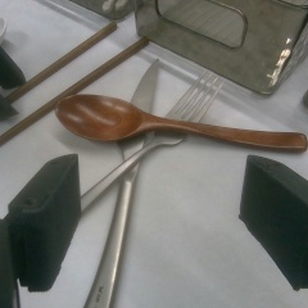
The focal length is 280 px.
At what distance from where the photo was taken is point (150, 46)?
0.901 feet

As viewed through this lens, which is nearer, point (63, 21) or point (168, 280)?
point (168, 280)

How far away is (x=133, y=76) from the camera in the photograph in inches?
10.00

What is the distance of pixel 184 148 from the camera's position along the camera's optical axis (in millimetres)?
209

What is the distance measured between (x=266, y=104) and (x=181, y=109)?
6.8 centimetres

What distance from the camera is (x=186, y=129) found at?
205mm

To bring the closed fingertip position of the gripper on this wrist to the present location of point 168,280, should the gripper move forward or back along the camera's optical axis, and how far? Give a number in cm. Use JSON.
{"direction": "forward", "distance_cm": 4.7}

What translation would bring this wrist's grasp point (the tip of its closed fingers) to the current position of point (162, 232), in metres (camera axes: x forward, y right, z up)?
(0.062, 0.004, -0.043)

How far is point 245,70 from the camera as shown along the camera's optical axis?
225 millimetres

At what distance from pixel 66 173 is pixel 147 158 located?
0.123 metres

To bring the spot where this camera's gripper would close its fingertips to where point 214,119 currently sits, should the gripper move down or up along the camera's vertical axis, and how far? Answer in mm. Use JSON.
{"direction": "up", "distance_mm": 33}

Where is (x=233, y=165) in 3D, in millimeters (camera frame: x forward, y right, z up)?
(200, 56, -9)

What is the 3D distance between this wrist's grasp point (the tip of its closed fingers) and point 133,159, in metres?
0.088

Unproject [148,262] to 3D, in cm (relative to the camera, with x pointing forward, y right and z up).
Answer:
(16.5, -0.4, -6.4)

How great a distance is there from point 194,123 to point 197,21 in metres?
0.088

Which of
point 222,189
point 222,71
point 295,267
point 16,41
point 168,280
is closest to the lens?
point 295,267

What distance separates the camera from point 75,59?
26.9cm

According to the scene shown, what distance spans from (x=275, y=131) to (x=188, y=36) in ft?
0.353

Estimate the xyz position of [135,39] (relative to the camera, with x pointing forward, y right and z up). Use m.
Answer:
(0.284, -0.019, 0.117)

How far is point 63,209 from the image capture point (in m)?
0.080

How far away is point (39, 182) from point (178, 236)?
11.5cm

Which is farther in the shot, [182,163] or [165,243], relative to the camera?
[182,163]

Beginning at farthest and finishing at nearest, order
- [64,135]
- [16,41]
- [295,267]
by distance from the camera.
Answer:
[16,41] → [64,135] → [295,267]

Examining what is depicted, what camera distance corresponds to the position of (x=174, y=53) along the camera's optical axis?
0.873 feet

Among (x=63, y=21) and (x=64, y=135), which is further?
(x=63, y=21)

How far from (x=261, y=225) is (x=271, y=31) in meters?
0.151

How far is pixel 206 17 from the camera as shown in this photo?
0.222 meters
